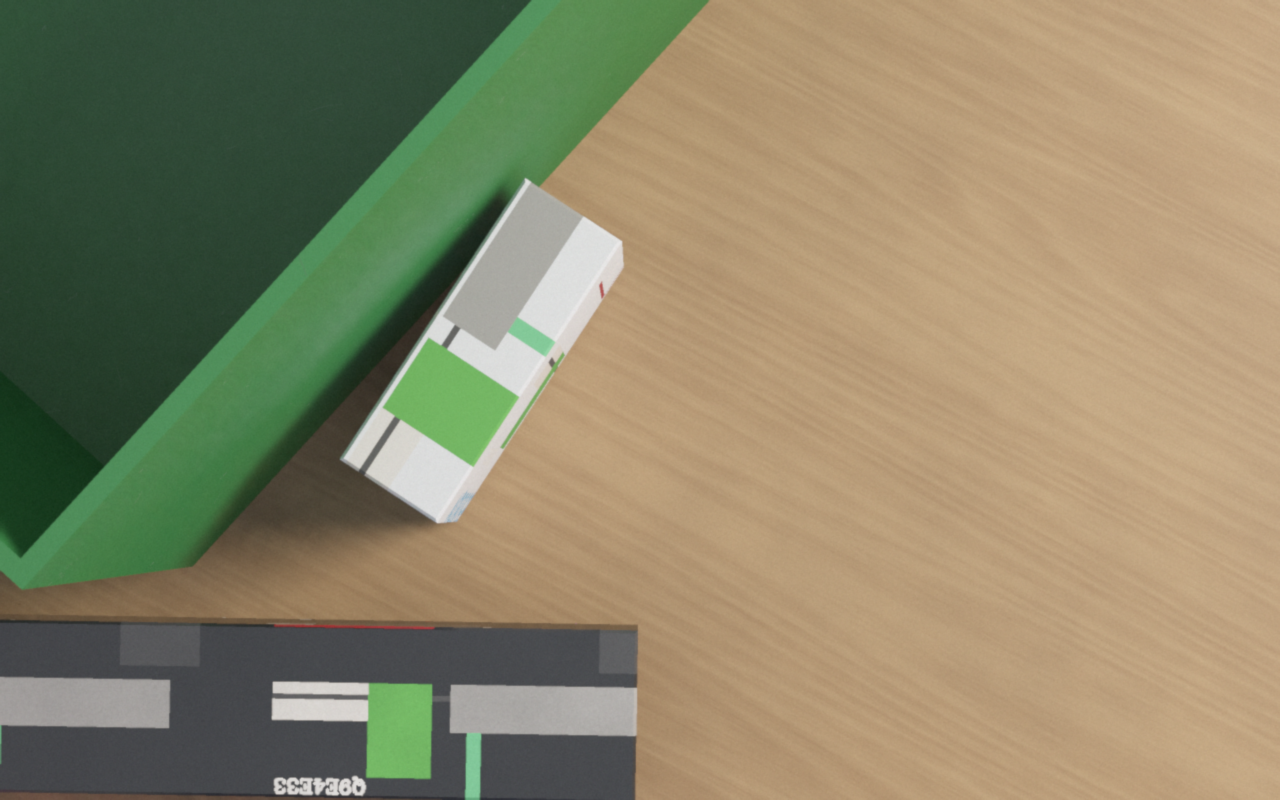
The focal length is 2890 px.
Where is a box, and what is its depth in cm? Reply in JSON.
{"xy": [486, 354], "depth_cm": 71.7}
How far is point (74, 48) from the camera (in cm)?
79.6
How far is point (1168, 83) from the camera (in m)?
0.799
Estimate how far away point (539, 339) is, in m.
0.717
